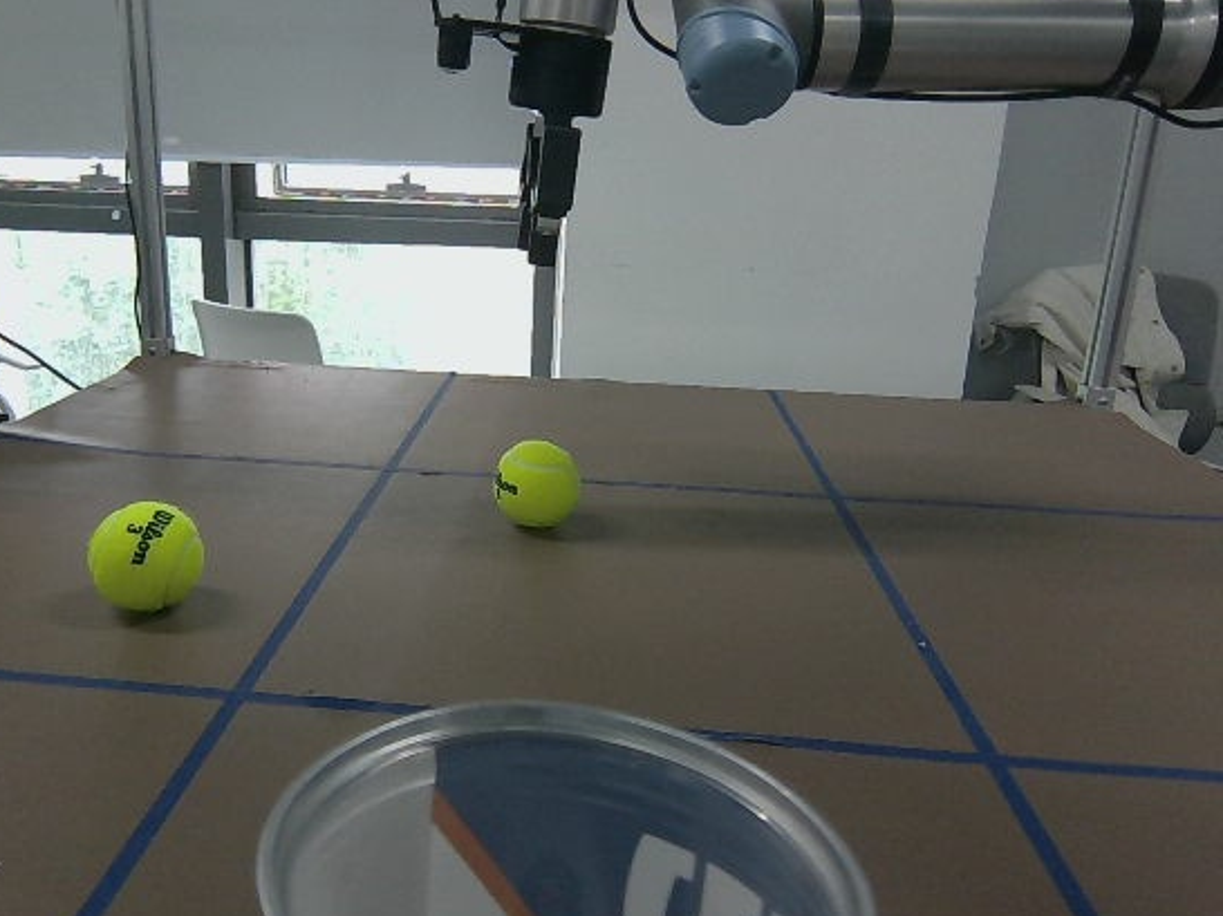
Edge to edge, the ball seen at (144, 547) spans 7 cm.
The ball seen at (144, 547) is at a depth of 63 cm.
